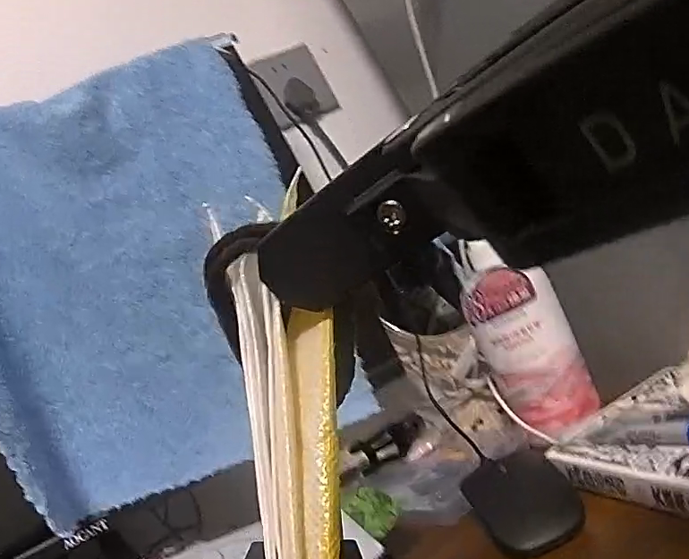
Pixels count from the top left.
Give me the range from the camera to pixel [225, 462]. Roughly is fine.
Somewhere near 0.51 m.

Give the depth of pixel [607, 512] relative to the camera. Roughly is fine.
Roughly 0.34 m from the viewpoint.

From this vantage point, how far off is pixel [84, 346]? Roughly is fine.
That's 0.49 m.

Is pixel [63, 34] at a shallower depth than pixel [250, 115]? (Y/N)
N

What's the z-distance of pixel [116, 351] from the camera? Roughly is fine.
0.50 m, roughly.

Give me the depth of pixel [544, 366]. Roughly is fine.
0.47 m, roughly.

